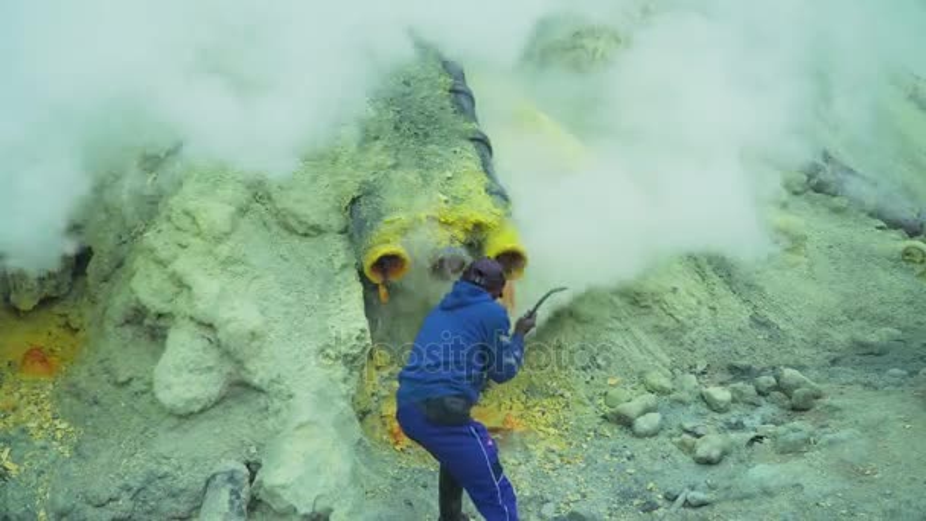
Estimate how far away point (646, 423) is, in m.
4.527
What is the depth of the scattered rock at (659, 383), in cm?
489.5
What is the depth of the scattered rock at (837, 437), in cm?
419.5
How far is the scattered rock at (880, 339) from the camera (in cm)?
550.4
